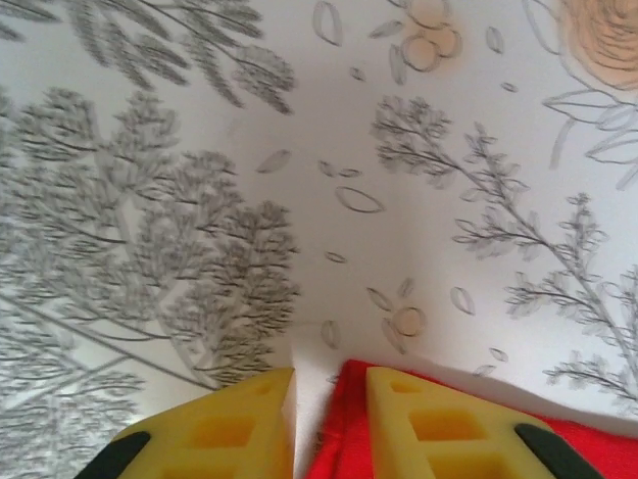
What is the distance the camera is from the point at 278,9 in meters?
0.084

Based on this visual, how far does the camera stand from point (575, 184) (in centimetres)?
9.7

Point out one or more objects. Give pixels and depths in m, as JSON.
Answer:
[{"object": "inside-out t-shirt", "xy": [348, 433], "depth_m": 0.097}, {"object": "flowered table cover", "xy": [332, 148], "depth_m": 0.089}]

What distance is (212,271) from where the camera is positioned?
89 mm

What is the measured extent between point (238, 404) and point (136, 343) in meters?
0.031

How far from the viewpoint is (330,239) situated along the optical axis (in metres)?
0.092

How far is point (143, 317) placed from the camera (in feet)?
0.291

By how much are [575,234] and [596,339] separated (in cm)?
3.0

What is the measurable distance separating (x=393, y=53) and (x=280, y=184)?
0.039 meters

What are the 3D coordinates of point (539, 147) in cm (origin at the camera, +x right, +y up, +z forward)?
(5.4, 2.2, 9.5)

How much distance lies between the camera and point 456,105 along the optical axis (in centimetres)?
9.1

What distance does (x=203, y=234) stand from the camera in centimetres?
8.8

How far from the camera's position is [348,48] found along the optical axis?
8.7cm

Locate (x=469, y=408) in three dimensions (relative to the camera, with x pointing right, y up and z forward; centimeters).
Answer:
(2.7, -3.0, 7.0)

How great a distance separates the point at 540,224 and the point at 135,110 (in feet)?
0.320
